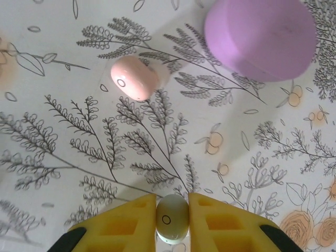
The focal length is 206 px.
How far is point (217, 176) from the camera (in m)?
0.125
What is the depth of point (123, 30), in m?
0.097
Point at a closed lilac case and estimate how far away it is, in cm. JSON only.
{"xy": [261, 37], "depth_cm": 9.3}
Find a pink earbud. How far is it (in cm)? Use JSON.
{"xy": [134, 78], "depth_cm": 8.7}
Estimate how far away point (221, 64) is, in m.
0.117
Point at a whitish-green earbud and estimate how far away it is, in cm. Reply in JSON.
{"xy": [172, 221], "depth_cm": 8.4}
